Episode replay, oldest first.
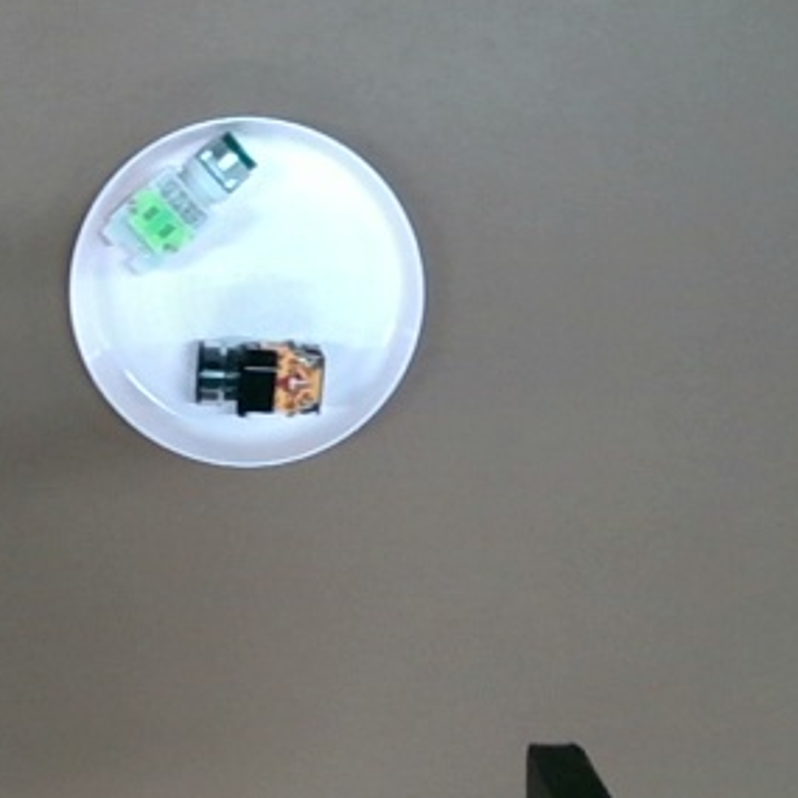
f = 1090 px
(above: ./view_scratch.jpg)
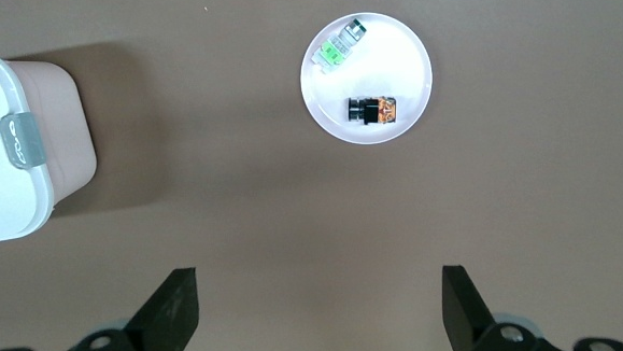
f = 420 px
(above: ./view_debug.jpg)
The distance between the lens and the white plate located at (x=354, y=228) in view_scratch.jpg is 0.574 m.
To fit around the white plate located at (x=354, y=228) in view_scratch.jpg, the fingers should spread 0.189 m.
